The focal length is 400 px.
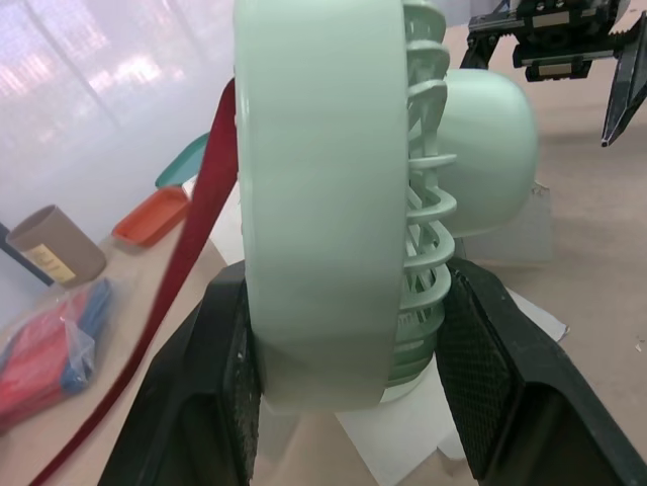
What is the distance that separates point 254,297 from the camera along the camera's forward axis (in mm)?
64

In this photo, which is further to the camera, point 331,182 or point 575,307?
point 575,307

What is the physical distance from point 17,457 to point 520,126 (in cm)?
47.9

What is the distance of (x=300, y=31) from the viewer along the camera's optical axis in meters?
0.063

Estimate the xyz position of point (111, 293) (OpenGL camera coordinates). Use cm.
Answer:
(-26.9, -6.8, -49.8)

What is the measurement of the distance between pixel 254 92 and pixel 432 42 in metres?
0.034

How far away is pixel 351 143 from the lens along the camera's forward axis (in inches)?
2.41

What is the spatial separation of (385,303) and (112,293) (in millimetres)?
530

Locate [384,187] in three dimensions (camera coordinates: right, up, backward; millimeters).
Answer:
(9, 8, -62)

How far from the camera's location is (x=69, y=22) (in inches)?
27.65

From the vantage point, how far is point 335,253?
6.2 centimetres

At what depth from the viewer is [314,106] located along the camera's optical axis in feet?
0.201

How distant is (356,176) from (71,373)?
1.384 ft

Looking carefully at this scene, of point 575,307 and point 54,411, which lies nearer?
point 575,307

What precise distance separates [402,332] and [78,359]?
412mm

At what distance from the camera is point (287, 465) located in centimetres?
24.9

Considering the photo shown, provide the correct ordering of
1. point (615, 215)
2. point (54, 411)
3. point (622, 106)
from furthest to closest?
point (54, 411)
point (615, 215)
point (622, 106)

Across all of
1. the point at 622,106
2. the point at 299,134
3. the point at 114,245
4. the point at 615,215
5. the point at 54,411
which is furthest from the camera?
the point at 114,245

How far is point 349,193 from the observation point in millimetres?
62

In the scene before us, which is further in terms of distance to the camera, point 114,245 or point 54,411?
point 114,245

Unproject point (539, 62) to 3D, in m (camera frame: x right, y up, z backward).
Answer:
(0.145, 0.120, -0.270)

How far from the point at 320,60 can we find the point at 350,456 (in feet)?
0.776

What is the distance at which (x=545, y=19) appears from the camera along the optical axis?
0.245m
